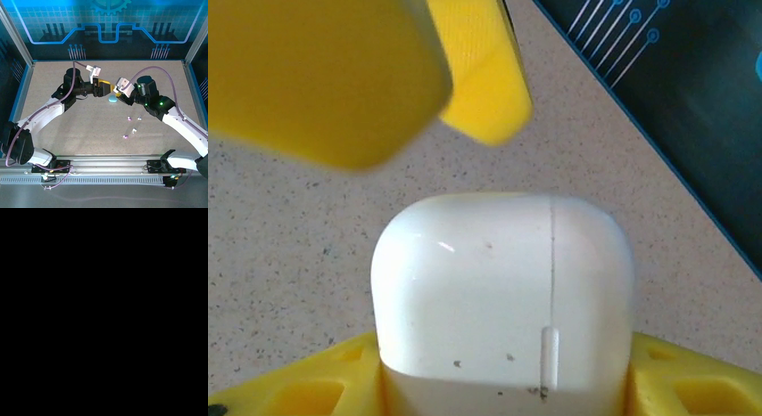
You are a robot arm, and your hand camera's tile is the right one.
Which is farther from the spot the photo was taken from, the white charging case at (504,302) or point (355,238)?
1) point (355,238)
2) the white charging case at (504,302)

1

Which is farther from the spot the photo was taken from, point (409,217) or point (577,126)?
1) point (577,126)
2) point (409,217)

1

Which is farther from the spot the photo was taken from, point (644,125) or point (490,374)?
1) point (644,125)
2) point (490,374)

1

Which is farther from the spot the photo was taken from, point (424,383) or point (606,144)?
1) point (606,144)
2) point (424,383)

1

